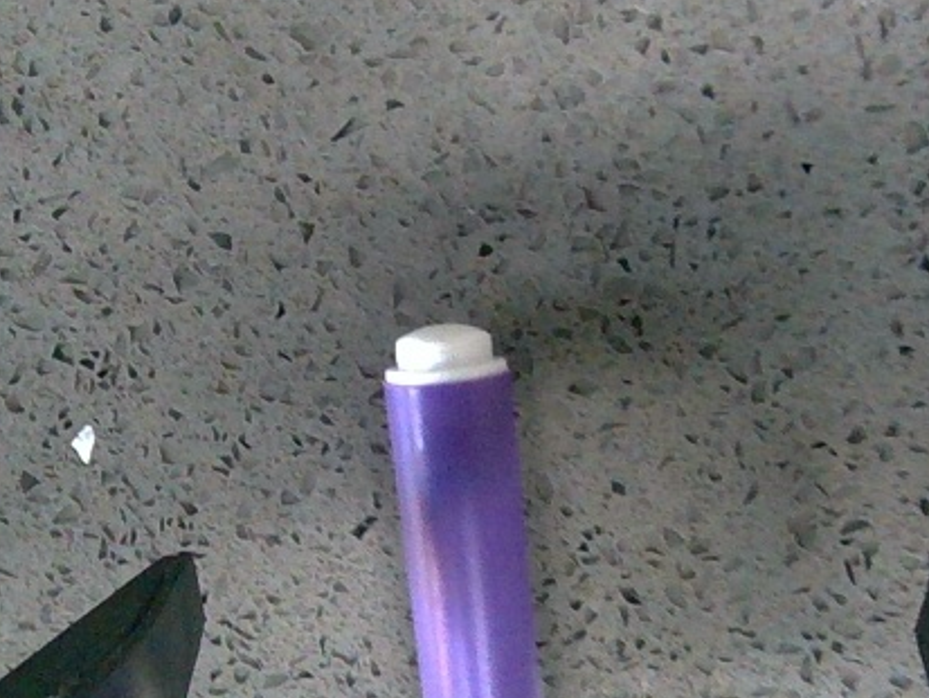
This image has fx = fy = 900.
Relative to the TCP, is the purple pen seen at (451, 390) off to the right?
No

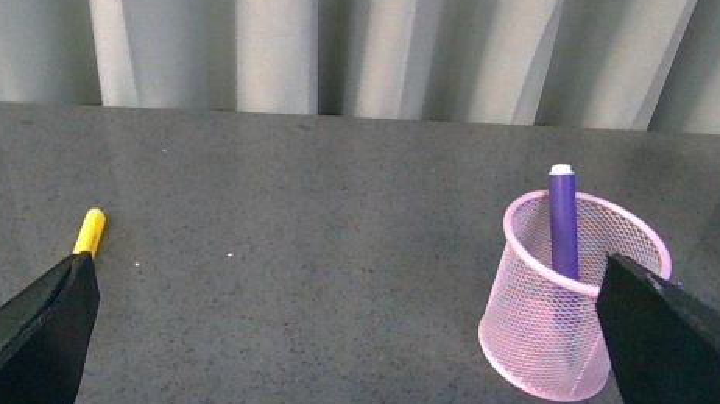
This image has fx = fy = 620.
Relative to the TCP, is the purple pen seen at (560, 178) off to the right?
Yes

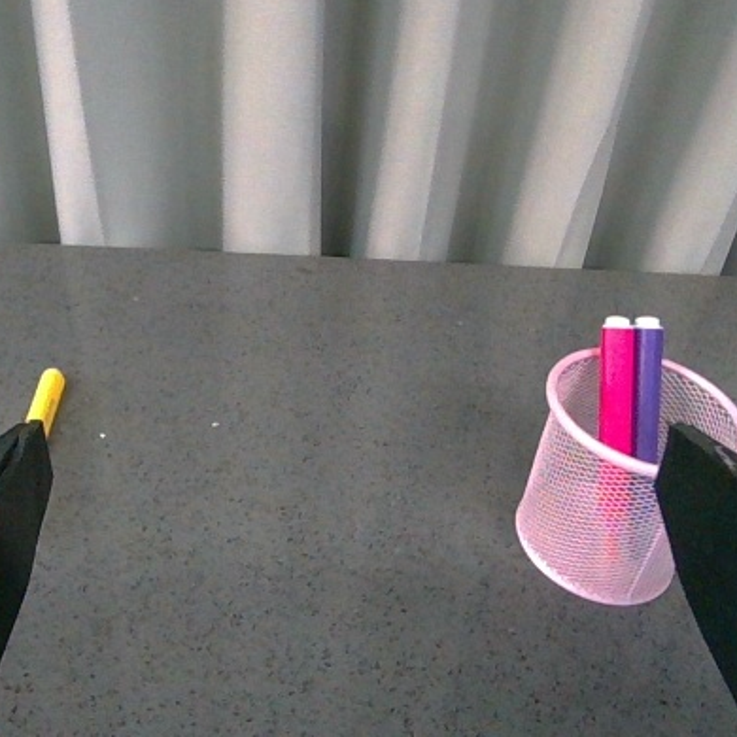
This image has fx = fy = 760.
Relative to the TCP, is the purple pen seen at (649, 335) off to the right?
Yes

